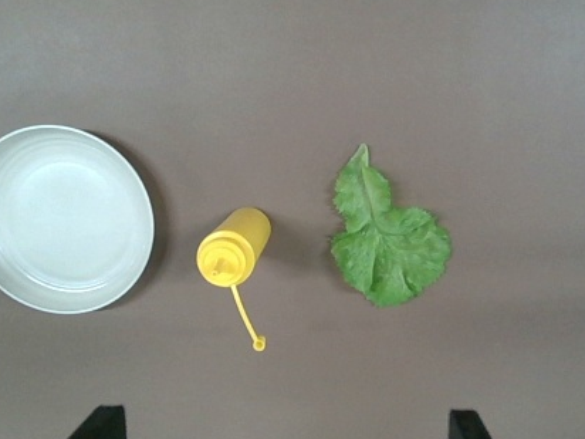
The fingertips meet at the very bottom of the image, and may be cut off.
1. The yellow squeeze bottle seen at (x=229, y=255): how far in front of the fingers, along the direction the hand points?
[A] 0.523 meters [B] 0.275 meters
B
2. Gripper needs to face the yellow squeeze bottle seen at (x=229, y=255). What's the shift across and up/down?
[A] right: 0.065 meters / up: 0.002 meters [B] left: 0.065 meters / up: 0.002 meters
B
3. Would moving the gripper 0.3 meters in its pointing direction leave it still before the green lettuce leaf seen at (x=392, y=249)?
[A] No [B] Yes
B
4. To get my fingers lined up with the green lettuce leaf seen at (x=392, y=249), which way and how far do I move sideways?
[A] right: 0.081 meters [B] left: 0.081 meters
A
